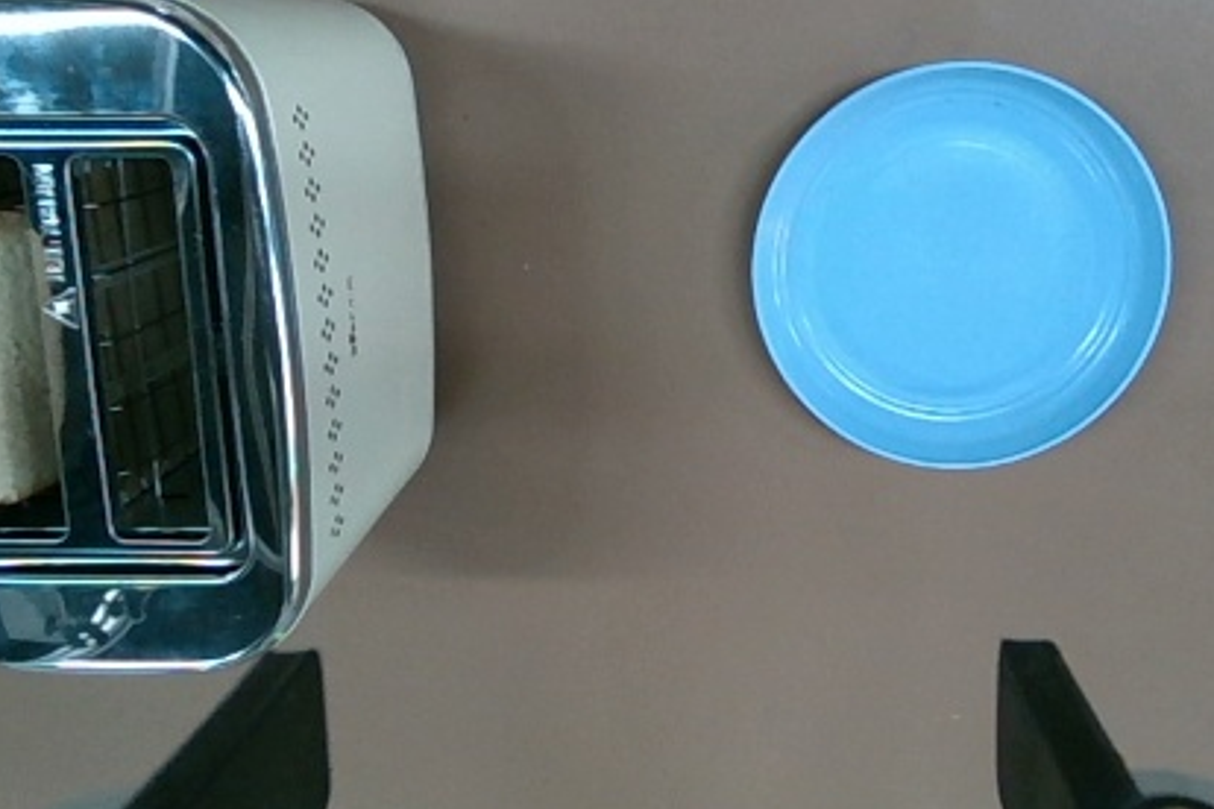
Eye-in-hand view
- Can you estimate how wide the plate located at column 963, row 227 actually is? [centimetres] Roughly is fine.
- around 20 centimetres
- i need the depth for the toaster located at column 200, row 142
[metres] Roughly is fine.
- around 0.37 metres
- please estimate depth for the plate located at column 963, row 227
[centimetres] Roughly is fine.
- around 55 centimetres
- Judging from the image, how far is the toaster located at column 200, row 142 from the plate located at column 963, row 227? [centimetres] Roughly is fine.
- around 34 centimetres
